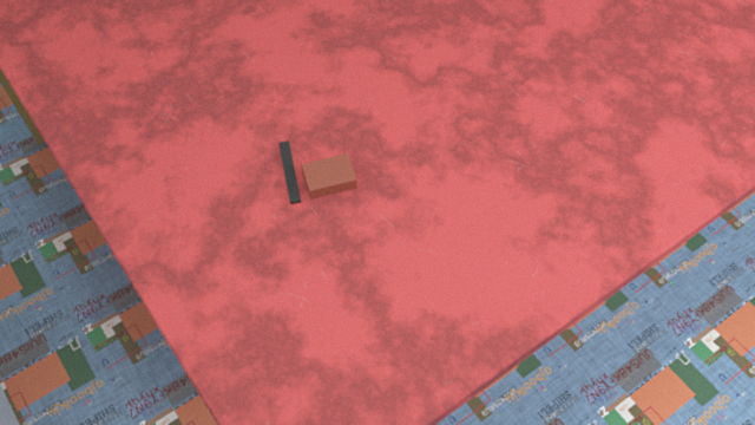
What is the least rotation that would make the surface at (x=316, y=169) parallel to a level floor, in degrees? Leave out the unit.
0
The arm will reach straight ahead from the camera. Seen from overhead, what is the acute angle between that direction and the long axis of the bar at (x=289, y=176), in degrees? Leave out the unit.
13
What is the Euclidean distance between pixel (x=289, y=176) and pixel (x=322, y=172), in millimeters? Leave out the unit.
44
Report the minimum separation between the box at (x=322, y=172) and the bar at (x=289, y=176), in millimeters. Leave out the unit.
8
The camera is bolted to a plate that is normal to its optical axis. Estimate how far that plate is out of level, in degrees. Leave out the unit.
32
